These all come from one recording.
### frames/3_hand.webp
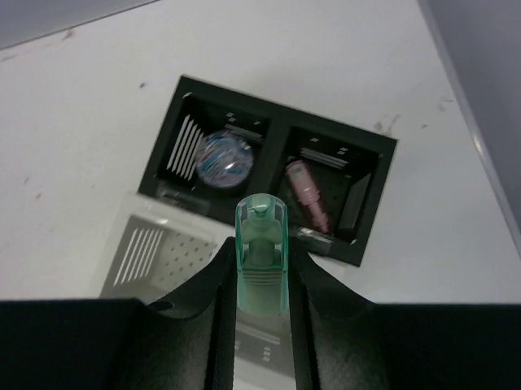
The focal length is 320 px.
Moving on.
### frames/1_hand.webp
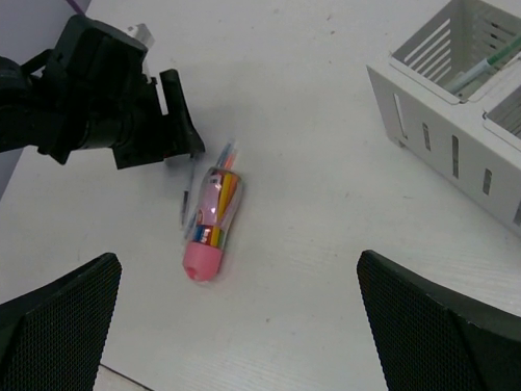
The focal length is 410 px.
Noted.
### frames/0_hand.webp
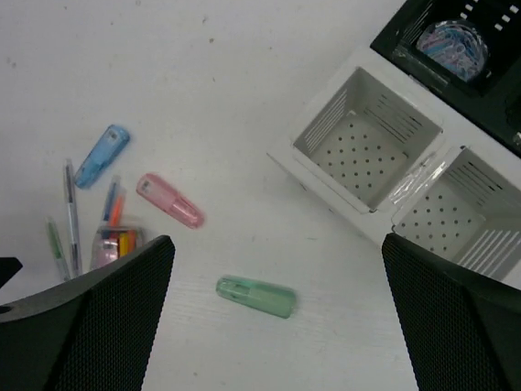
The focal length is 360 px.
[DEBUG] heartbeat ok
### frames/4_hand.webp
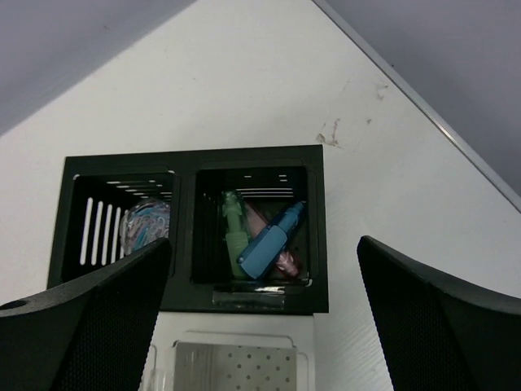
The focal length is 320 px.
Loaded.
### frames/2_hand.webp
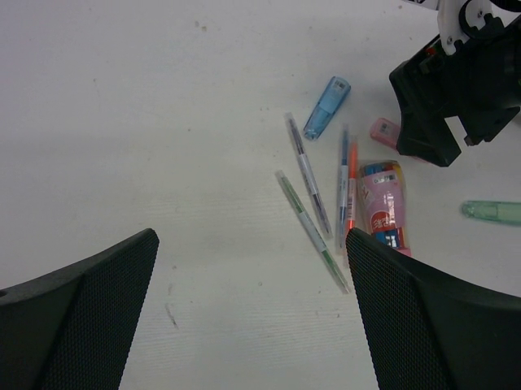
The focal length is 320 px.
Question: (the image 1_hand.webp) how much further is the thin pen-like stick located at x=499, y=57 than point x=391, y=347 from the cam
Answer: about 0.202 meters

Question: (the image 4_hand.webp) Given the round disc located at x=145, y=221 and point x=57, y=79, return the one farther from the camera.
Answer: point x=57, y=79

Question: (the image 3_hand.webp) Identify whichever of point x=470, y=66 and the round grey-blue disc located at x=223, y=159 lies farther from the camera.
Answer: point x=470, y=66

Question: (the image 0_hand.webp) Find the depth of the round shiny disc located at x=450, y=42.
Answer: about 0.294 meters

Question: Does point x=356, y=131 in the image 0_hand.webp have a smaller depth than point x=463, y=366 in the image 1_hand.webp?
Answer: no

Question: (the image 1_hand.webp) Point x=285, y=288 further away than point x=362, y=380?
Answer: yes

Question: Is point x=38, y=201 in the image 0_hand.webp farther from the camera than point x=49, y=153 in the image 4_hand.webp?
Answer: yes

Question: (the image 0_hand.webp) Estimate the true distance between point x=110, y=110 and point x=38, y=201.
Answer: about 0.142 meters

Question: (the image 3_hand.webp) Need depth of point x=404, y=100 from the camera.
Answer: about 0.392 meters

